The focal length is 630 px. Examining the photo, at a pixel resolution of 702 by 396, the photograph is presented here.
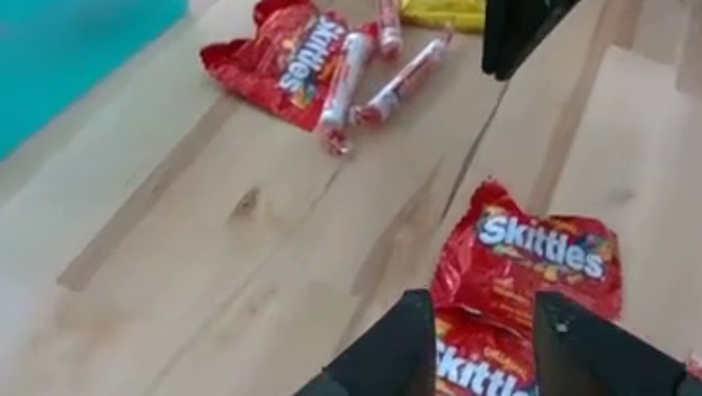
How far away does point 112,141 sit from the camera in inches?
12.42

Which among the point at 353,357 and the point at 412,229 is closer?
the point at 353,357

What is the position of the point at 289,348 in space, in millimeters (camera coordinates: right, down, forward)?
(-24, 59, 254)

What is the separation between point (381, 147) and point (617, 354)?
0.25 m

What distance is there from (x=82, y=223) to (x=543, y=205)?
207mm

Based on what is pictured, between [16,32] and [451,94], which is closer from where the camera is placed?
[16,32]

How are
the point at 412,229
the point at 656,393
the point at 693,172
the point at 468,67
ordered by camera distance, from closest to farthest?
the point at 656,393
the point at 412,229
the point at 693,172
the point at 468,67

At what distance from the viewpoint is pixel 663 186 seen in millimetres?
304

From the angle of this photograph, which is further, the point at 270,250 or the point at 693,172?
the point at 693,172

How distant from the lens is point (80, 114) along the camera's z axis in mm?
326

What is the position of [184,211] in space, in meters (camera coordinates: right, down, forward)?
(-0.073, 0.006, 0.292)

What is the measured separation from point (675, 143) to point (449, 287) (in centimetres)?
16.0

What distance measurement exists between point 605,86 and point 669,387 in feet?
1.02

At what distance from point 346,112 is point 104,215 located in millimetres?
121

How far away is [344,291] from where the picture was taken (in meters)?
0.27

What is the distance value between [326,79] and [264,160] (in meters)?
0.06

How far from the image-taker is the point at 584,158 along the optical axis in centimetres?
31.4

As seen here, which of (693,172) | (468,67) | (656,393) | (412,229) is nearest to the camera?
(656,393)

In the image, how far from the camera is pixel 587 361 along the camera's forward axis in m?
0.07

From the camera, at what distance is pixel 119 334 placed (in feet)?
0.84

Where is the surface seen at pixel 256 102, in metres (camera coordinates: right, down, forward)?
(-0.047, -0.048, 0.329)

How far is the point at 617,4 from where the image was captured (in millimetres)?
391

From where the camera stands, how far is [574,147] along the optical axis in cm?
31.9
